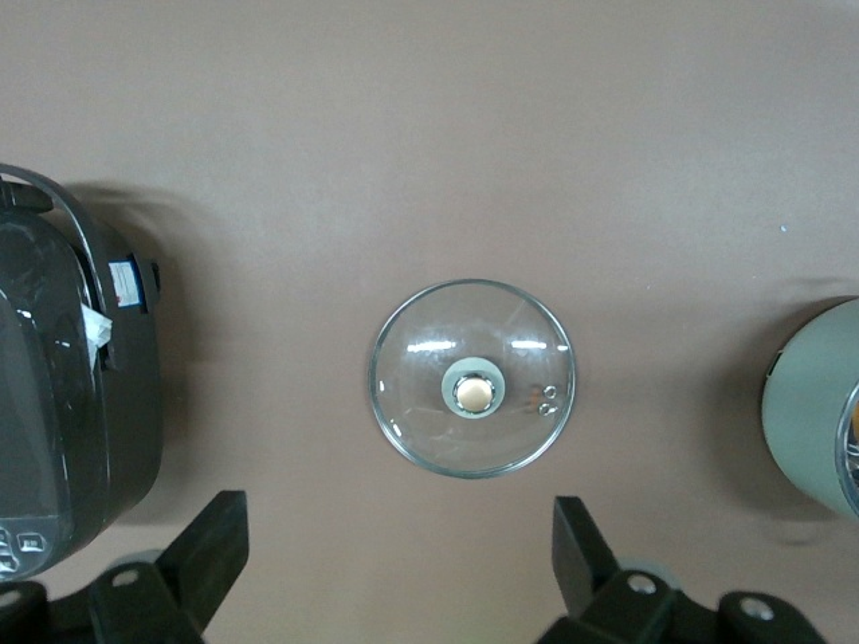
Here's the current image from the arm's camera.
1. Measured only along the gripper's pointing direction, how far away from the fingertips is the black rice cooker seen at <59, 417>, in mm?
290 mm or so.
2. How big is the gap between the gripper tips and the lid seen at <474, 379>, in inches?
I'd put it at 15.5 in.
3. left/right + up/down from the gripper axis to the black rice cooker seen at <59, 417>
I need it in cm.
Move the gripper 32.2 cm to the left and 4.3 cm down.
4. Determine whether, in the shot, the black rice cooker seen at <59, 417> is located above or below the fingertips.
The black rice cooker seen at <59, 417> appears above the fingertips in the shot.
